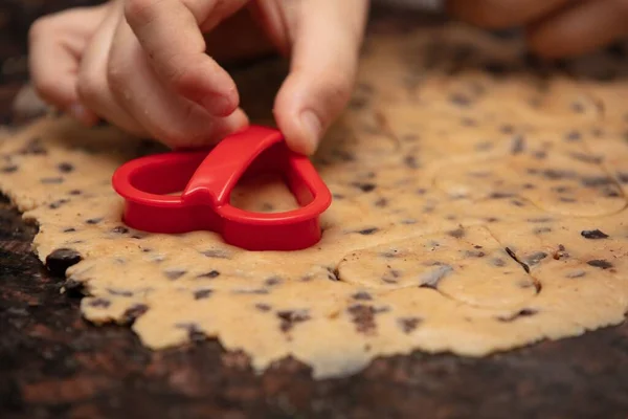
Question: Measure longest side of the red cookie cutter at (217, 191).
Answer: Roughly 6.0 centimeters

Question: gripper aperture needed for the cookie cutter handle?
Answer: Roughly 1.1 centimeters

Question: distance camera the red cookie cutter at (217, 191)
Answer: Roughly 31.4 centimeters

